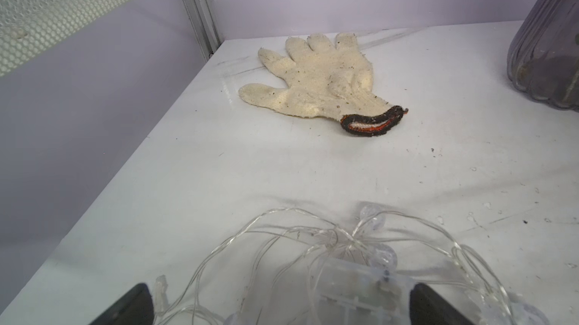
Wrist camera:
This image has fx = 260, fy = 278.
From the wrist camera view, how far is the glove at x=325, y=74 from the fingertips?
Measured at the fingertips, my distance to the glove at x=325, y=74 is 10.0 inches.
